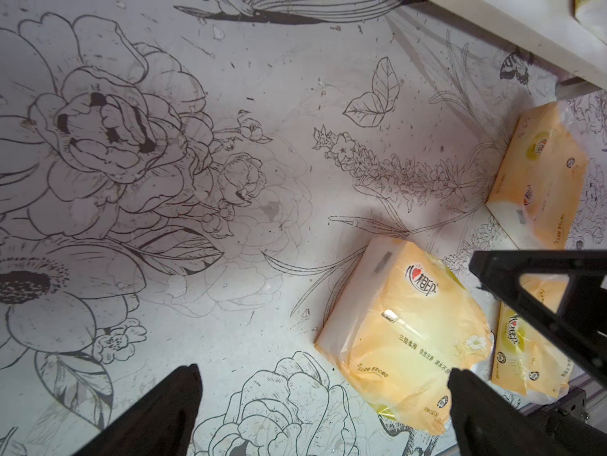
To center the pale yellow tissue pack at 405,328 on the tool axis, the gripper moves 5.2 cm to the right and 4.3 cm down.
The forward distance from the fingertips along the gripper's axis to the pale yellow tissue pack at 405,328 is 6.7 cm.
